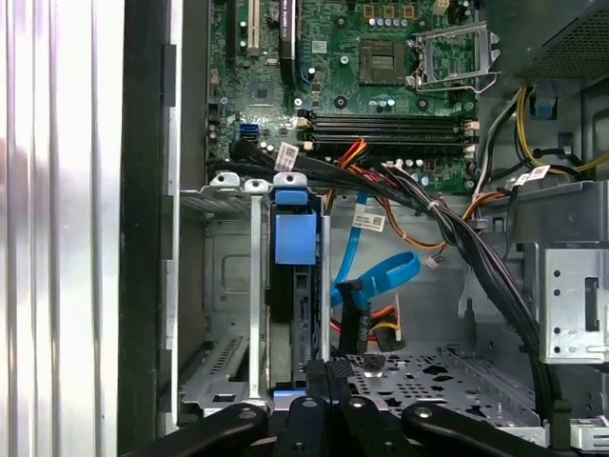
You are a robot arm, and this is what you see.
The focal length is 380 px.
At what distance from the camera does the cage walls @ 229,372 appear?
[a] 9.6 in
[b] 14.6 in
[a] 9.6 in
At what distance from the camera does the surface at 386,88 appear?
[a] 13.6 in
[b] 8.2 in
[a] 13.6 in
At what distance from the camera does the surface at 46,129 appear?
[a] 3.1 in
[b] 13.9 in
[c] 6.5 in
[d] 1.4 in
[b] 13.9 in
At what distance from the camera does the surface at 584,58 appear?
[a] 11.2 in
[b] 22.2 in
[a] 11.2 in
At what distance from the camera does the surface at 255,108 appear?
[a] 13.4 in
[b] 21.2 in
[a] 13.4 in
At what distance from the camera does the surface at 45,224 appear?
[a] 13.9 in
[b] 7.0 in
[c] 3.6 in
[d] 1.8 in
[a] 13.9 in
